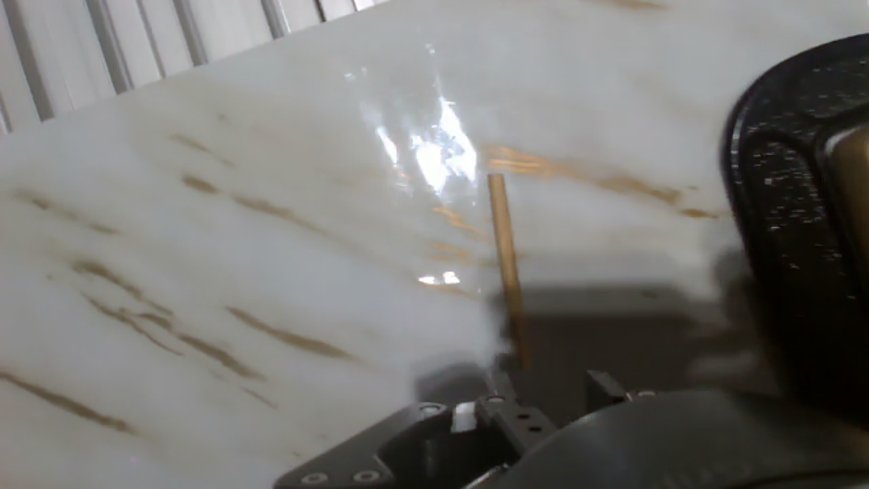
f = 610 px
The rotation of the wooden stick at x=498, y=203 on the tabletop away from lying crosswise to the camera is 82 deg.
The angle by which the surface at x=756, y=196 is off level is 3 deg.
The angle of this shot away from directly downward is 4 deg.
